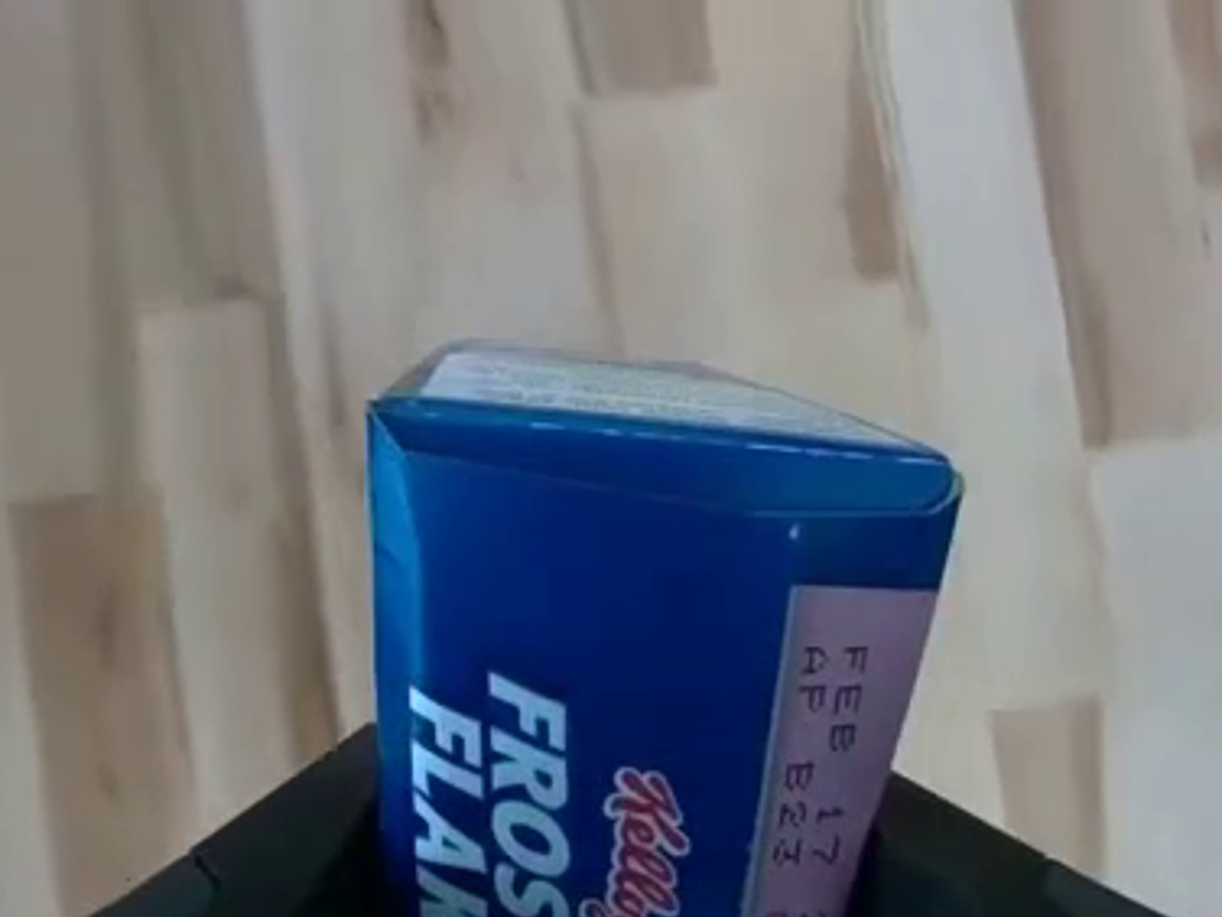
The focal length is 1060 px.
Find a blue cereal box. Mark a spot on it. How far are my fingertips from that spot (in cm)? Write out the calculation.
Where the fingertips would meet: pixel (598, 776), depth ~ 11.0 cm
Blue cereal box: pixel (664, 534), depth ~ 7.2 cm
Ahead = object depth - fingertip depth = 7.2 - 11.0 = -3.8 cm
Right of the fingertips ~ 0.1 cm
Down from the fingertips ~ -2.3 cm
Distance = sqrt(ahead**2 + right**2 + down**2) = sqrt((-3.8)**2 + 0.1**2 + (-2.3)**2) = 4.4 cm
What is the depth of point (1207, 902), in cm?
29.5
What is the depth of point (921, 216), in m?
0.303
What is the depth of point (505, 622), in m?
0.074
